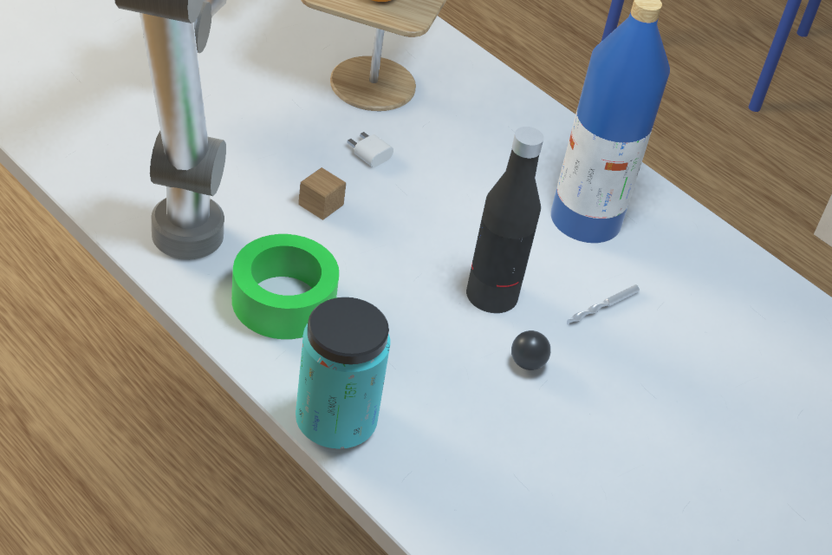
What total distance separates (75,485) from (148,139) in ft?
2.456

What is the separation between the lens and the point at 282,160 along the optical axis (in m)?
1.664

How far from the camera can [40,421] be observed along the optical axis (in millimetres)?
2255

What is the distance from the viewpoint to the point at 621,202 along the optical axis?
159.4cm

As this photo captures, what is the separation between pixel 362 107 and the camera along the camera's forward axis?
5.749 ft

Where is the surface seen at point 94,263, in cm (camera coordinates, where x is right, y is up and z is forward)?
(-59.7, 2.7, 252.8)

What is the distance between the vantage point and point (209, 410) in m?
2.315

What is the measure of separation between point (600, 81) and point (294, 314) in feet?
1.371

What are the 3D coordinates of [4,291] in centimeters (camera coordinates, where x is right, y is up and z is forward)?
(-74.1, -2.6, 244.9)

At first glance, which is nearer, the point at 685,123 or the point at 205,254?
the point at 205,254

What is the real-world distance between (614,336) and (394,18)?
0.456 meters

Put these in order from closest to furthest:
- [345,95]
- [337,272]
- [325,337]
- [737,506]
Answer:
[325,337] < [737,506] < [337,272] < [345,95]

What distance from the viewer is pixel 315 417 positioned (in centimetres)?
132.9

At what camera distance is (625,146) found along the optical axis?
60.00 inches

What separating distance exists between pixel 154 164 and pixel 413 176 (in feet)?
1.178

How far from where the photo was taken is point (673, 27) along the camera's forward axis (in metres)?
3.345
